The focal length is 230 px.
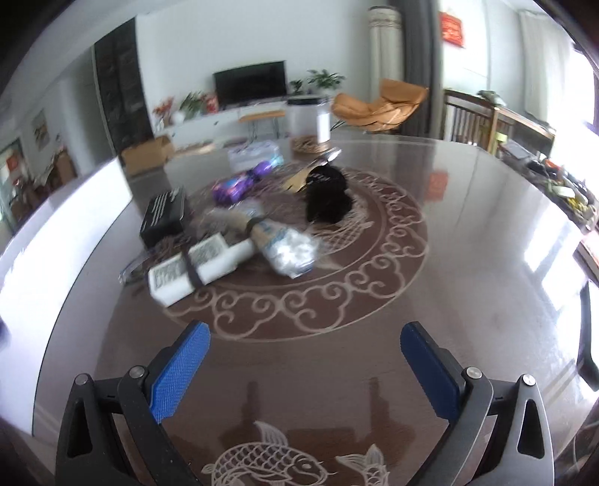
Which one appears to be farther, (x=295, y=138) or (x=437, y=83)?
(x=437, y=83)

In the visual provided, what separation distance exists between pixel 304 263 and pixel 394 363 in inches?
4.05

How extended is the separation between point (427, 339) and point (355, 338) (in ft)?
0.240

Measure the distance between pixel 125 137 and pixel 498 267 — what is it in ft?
12.721

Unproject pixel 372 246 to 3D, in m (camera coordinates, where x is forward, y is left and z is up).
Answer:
(0.221, -0.068, 0.010)

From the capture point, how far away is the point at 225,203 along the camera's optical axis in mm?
304

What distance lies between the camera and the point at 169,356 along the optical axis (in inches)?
2.88

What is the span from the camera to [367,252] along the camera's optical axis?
216 millimetres

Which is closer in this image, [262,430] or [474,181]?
[262,430]

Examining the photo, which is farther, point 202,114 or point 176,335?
point 202,114

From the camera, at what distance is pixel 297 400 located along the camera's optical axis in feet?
0.407

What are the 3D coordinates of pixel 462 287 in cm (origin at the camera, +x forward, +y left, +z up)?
(17.4, -14.5, -2.9)

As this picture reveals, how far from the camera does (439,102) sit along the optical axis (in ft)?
5.460

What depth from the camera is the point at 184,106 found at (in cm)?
223.0

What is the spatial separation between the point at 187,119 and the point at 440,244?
10.634ft

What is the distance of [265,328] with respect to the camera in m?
0.164

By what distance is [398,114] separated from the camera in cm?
157.9
